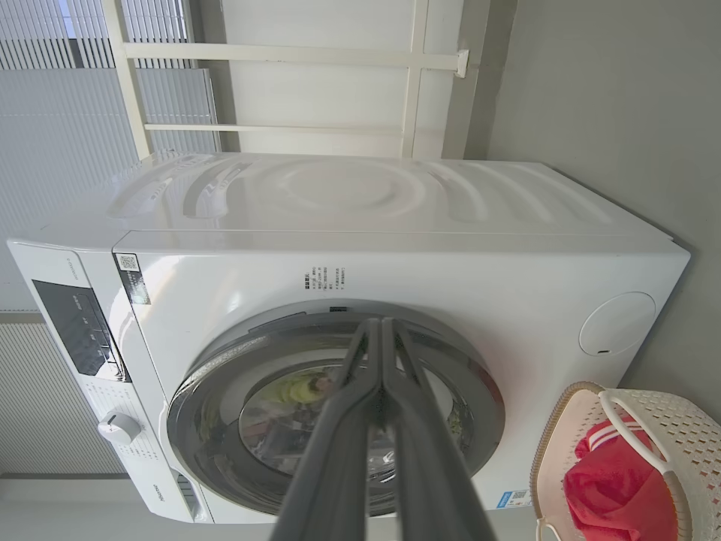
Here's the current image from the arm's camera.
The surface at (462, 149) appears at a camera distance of 970 millimeters.
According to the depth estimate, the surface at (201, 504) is 627 millimeters from the camera.
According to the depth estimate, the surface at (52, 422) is 1543 millimeters from the camera.
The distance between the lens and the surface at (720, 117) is 380 millimeters.
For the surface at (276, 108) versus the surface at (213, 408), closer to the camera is the surface at (213, 408).
